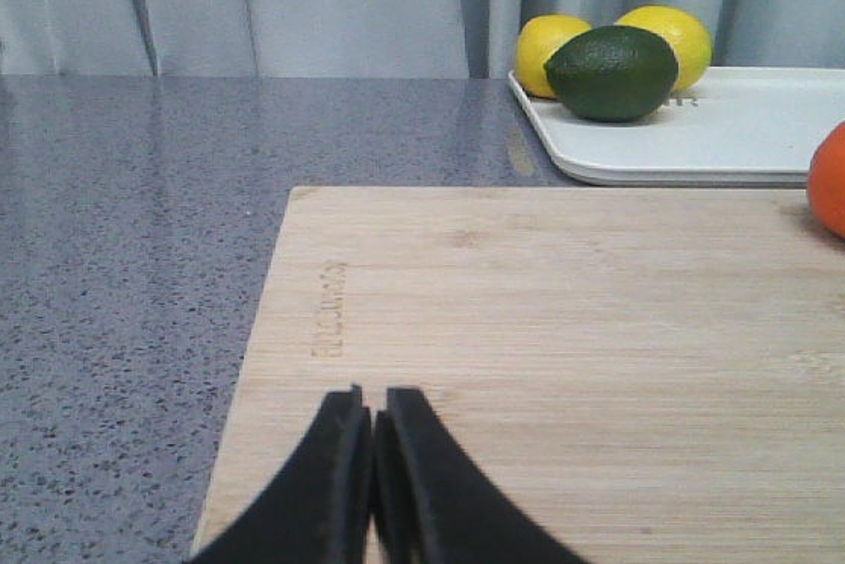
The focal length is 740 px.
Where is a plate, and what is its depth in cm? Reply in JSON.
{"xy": [745, 128], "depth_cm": 52.0}
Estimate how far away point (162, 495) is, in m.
0.206
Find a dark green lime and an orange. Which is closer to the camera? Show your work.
Dark green lime: at (615, 72), depth ≈ 49.1 cm
Orange: at (833, 161), depth ≈ 31.1 cm
Depths: 31.1 < 49.1
Closer to the camera: orange
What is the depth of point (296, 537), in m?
0.075
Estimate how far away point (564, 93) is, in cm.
51.6
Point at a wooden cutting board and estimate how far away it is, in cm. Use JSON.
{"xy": [635, 355], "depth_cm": 24.1}
